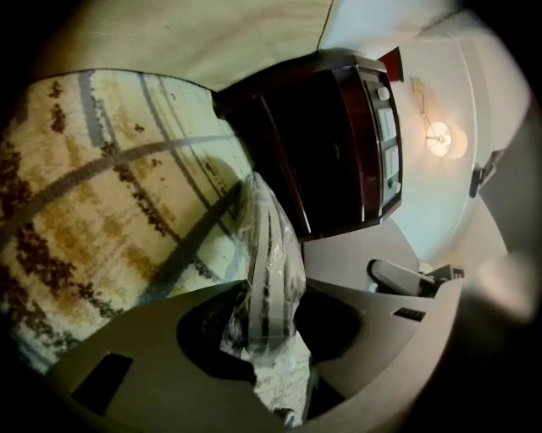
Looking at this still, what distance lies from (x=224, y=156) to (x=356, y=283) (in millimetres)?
727

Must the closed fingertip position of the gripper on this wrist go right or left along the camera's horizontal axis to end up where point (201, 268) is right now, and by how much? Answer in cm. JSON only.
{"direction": "left", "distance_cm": 9.5}

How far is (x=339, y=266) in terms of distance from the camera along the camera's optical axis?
61.6cm

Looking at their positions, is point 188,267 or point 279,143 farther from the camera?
point 279,143

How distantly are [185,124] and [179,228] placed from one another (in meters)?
0.179

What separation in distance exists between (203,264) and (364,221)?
450 mm

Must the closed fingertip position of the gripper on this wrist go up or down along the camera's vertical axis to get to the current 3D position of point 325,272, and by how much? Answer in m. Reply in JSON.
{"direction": "down", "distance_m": 0.270}

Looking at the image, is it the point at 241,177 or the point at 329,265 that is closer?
the point at 241,177

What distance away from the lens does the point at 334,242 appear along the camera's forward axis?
78.7 cm

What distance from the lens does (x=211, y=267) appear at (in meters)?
0.165

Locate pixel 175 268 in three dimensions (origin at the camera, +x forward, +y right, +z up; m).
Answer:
(0.118, -0.102, -0.062)

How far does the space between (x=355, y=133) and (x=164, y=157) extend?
0.382 metres

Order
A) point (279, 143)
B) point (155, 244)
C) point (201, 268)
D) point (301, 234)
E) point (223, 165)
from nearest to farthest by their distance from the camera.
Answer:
1. point (155, 244)
2. point (201, 268)
3. point (223, 165)
4. point (279, 143)
5. point (301, 234)

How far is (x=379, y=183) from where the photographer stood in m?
0.289

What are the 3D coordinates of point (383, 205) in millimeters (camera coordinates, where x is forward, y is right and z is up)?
(319, 357, 22)

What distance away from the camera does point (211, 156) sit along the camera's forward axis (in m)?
0.223

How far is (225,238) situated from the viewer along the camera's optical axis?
0.687ft

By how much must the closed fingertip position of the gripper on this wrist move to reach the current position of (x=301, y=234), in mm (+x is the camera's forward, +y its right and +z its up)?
(338, 111, -24)

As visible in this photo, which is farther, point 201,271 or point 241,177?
point 241,177

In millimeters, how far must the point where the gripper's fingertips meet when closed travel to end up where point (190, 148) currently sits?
219

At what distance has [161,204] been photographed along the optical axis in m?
0.123

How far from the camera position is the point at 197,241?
0.518 ft

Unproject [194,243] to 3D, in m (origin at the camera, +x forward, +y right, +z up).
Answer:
(0.151, -0.095, -0.040)

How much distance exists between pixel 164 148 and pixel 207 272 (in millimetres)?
181

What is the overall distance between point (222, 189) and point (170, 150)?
0.112 m

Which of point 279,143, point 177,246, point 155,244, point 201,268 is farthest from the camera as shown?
point 279,143

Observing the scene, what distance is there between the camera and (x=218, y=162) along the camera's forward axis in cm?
24.1
